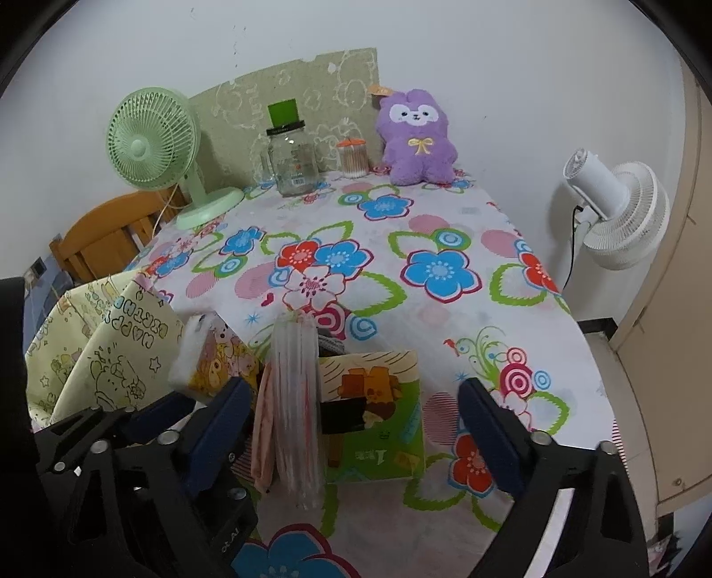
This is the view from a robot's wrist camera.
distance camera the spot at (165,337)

0.195 m.

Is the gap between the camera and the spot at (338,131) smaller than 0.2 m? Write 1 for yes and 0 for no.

0

